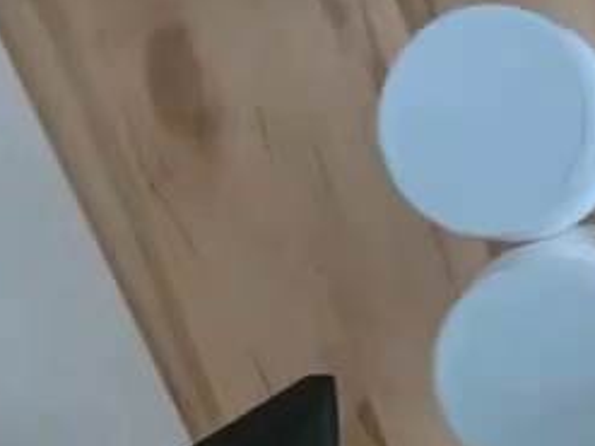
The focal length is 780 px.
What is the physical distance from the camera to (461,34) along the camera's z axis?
0.391 feet

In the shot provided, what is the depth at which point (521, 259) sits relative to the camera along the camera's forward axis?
0.393ft

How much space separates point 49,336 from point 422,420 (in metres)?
0.094

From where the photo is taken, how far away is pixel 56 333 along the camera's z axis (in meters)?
0.206

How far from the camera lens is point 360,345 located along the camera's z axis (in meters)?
0.206

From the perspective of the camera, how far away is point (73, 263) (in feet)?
0.743

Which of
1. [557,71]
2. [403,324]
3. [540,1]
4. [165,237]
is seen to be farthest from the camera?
[165,237]

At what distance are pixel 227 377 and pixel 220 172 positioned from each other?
0.056 m

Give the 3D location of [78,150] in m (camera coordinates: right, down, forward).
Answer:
(-0.059, -0.020, 0.241)

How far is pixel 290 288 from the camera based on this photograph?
0.214m

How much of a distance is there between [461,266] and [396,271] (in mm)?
17

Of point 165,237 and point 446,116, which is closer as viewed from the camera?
point 446,116

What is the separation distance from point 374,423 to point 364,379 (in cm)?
1.2

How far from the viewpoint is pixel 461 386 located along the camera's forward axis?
0.121m

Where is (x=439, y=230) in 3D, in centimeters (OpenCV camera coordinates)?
(3.6, 0.2, 19.5)

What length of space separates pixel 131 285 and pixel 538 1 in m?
0.136

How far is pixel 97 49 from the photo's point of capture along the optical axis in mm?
235

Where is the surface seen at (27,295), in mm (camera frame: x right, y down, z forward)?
(-63, 18, 206)

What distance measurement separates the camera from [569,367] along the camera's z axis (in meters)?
0.114

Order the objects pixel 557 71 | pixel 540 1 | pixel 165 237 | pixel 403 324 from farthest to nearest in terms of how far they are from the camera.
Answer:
1. pixel 165 237
2. pixel 403 324
3. pixel 540 1
4. pixel 557 71

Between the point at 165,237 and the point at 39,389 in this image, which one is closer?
the point at 39,389

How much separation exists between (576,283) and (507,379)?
19 millimetres

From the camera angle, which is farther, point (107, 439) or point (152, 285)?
point (152, 285)
